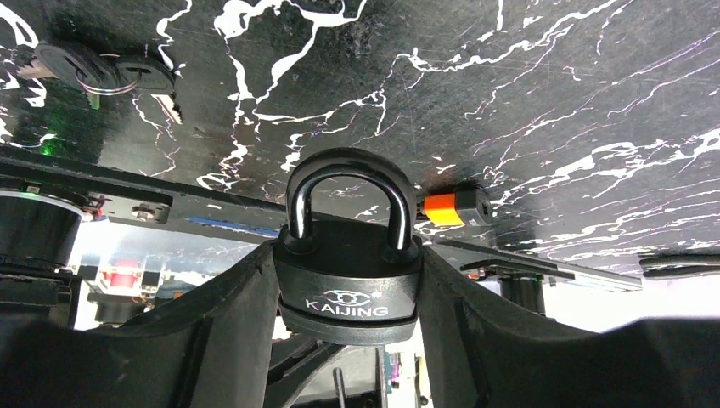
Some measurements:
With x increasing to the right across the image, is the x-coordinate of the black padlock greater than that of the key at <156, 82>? yes
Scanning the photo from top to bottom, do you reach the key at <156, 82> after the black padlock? no
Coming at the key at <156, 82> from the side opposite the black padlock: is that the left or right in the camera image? left
